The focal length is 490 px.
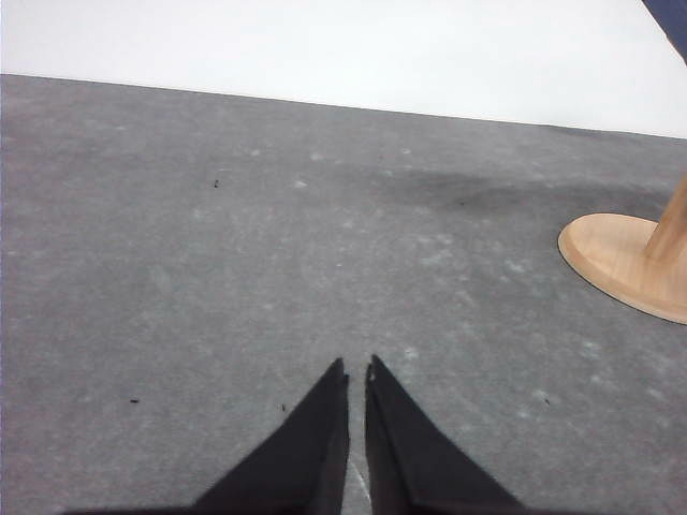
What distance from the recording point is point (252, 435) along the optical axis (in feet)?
0.78

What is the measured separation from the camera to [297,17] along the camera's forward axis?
64.4 centimetres

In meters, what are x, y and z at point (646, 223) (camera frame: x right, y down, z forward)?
(0.277, -0.032, 0.470)

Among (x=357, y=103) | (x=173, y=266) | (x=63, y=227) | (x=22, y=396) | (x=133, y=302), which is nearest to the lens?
(x=22, y=396)

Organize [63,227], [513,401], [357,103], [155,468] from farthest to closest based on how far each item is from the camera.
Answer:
1. [357,103]
2. [63,227]
3. [513,401]
4. [155,468]

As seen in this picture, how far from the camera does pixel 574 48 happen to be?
704 millimetres

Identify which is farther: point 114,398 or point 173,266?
point 173,266

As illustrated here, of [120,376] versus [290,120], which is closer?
[120,376]

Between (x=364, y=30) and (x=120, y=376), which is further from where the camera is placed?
(x=364, y=30)

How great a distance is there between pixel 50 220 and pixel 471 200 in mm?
372

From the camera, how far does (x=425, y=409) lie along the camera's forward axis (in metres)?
0.26

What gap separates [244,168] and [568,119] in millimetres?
533

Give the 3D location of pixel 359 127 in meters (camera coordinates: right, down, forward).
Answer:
(0.002, -0.172, 0.646)

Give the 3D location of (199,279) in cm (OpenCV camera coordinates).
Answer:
(-10.8, 1.6, 33.4)

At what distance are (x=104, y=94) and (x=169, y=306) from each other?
443mm

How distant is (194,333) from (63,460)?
3.67 inches

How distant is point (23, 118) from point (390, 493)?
607mm

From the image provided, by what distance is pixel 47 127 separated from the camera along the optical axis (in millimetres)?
516

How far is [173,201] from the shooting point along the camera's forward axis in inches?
16.46

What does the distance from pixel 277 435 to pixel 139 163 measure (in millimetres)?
448

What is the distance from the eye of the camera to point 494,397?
278mm

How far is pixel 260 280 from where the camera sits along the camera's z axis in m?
0.34

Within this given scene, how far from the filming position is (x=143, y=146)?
1.658ft
